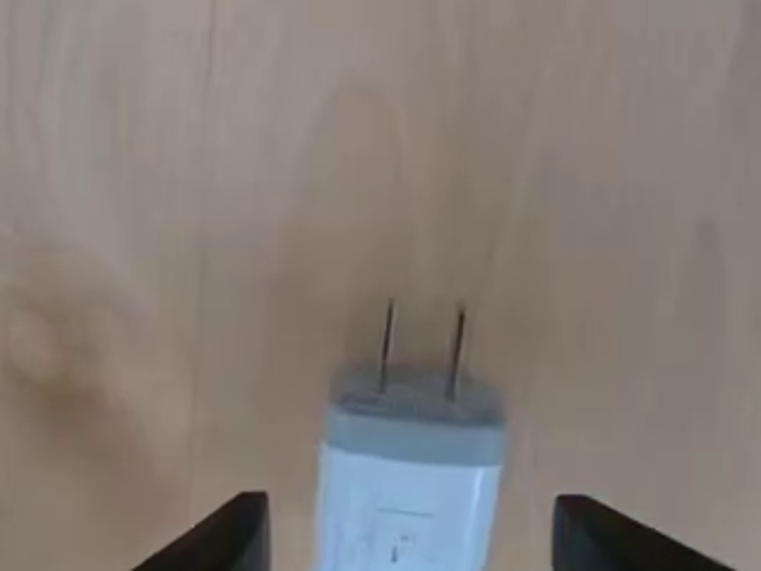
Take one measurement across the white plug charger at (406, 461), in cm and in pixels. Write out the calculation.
Physical size ≈ 3.0 cm
Opposite edges: (323, 451), (499, 473)
Size in the image = √((499 - 323)² + (473 - 451)²) = 177 px
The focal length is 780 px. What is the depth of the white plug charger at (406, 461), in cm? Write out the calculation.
Distance from the camera = focal length · physical size / size in the image = 780 · 3.0 / 177 = 13.2 cm
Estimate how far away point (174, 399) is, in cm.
16.4
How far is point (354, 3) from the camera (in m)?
0.141
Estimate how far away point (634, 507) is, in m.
0.164
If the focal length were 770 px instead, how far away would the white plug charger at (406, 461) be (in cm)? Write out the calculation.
Distance from the camera = focal length · physical size / size in the image = 770 · 3.0 / 177 = 13.1 cm
